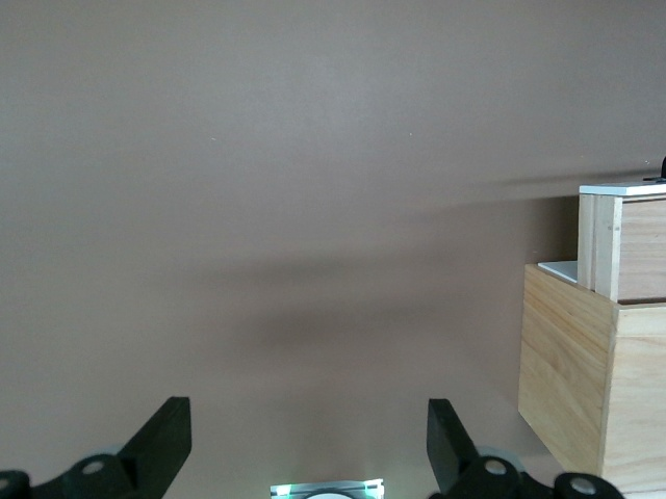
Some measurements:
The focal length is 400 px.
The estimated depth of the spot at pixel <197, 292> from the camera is 0.599 metres.
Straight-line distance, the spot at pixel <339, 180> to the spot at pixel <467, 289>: 0.256 metres.
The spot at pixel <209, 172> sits 0.562 metres from the camera.
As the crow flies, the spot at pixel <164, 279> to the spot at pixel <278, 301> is 0.170 metres.
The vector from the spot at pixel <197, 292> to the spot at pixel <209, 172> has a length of 0.178 metres.
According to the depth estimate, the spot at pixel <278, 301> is 0.607 metres from the camera.
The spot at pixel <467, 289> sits 0.615 metres from the camera.
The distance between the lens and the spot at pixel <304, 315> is 0.613 metres.
